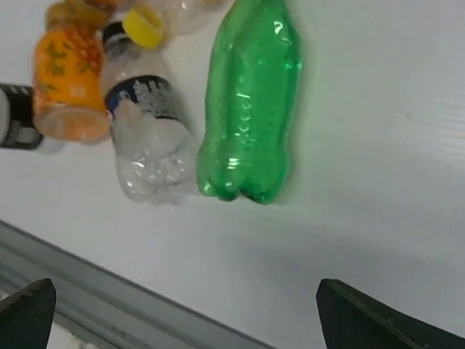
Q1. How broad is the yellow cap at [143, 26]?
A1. around 0.034 meters

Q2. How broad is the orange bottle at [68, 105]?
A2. around 0.053 meters

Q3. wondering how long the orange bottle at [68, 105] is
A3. around 0.110 meters

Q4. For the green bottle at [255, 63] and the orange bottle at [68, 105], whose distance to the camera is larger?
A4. the orange bottle

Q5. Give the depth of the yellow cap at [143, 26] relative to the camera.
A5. around 0.338 meters

